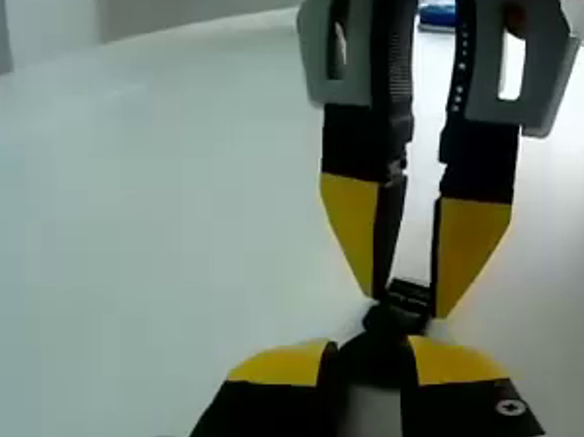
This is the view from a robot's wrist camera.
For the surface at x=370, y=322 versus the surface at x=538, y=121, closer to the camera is the surface at x=538, y=121.
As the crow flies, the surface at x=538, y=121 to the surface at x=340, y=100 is 0.063m.
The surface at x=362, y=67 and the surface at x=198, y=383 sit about 0.118m from each other.
